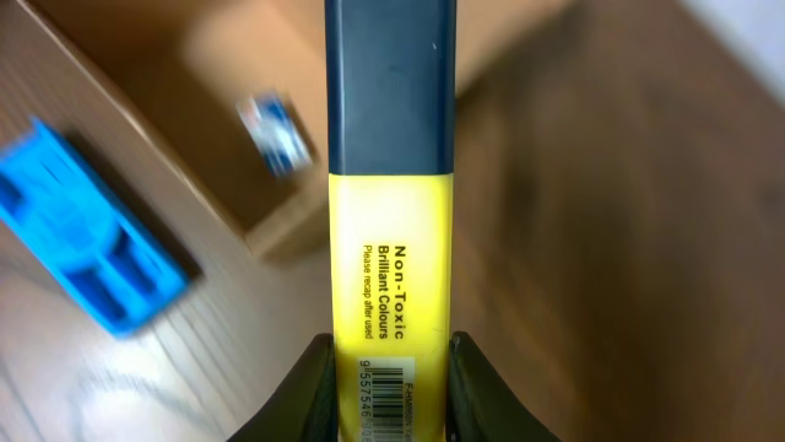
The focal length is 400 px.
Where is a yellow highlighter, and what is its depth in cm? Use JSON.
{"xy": [390, 36], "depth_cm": 7.0}
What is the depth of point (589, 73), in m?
0.34
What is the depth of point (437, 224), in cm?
7.5
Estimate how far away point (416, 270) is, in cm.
7.6
